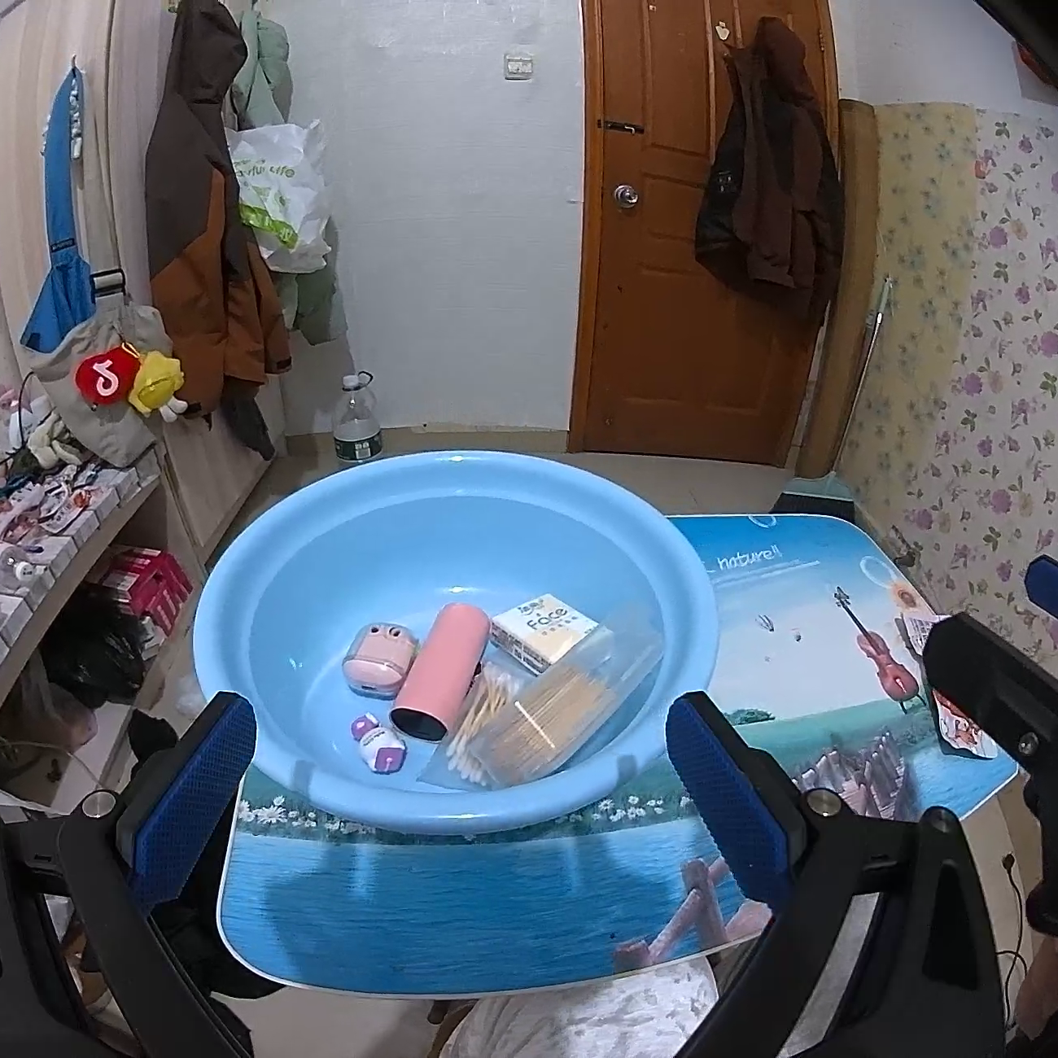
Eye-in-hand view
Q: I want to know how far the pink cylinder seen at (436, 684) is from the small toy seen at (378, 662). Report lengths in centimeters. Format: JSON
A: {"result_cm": 3.9}
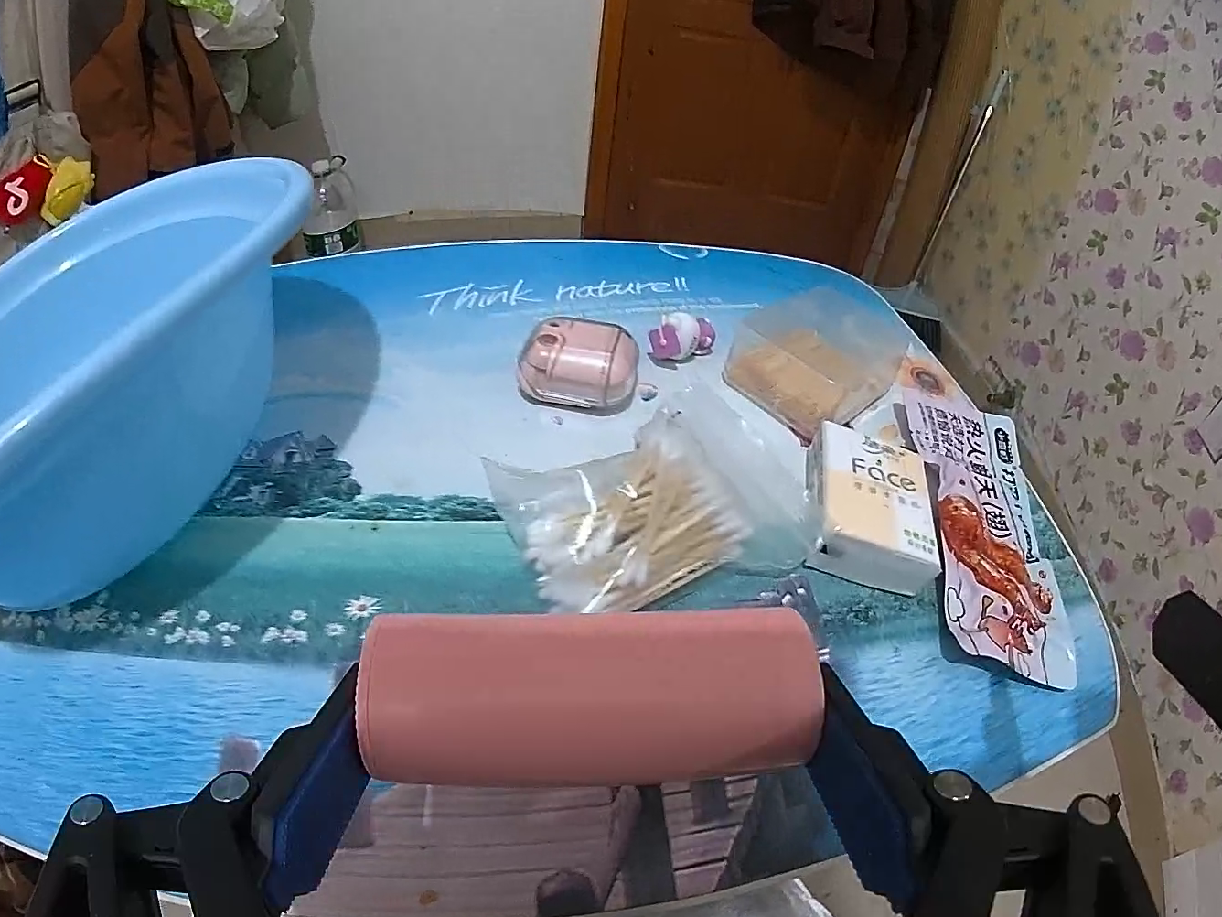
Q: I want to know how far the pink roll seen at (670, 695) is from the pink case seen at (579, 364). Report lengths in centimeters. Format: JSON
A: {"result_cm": 15.2}
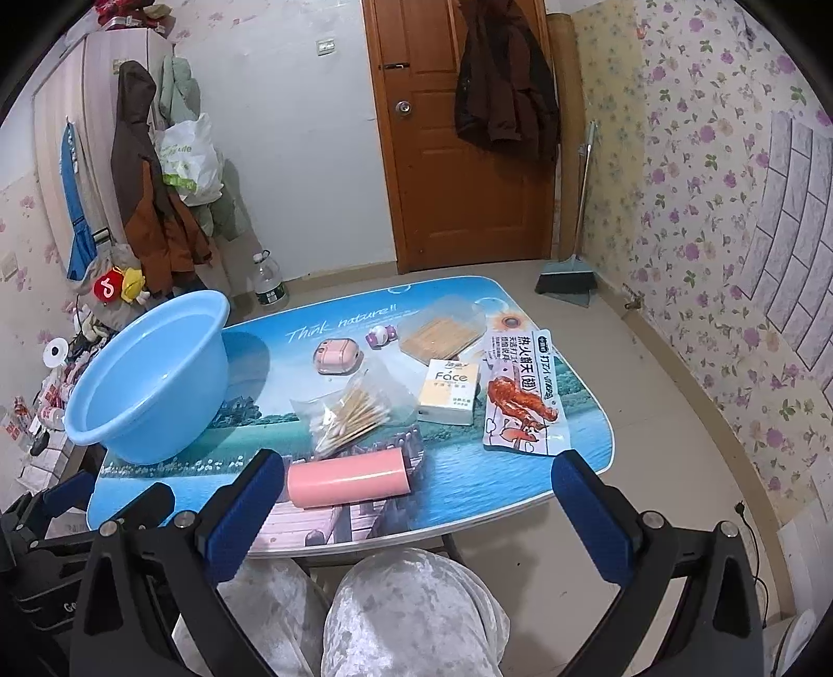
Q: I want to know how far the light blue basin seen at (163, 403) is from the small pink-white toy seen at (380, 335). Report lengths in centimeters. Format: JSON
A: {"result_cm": 23.9}
